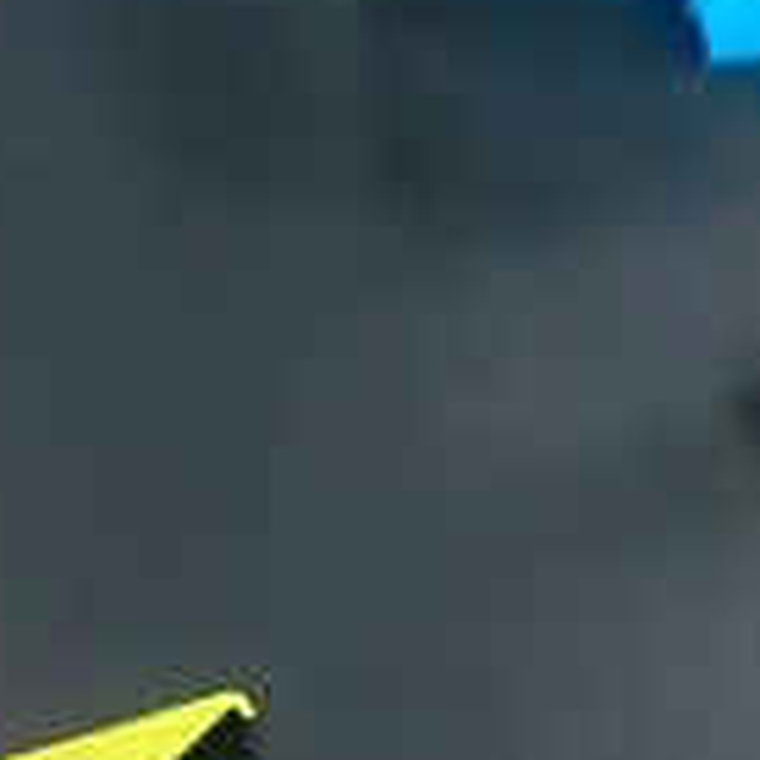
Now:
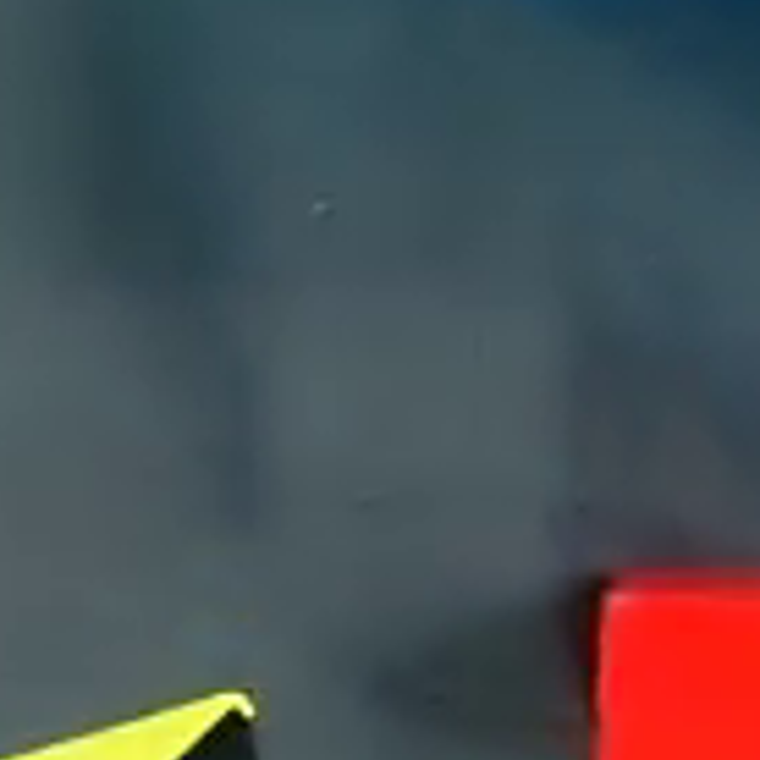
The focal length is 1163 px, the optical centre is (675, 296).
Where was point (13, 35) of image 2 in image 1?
[419, 123]
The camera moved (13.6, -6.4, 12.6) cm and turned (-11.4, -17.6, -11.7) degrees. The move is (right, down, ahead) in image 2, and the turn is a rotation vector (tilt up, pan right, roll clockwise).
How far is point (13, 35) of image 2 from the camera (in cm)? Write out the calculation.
Match in image 1: (419, 123)
Lens distortion: too large to triangulate
Depth: about 14.9 cm
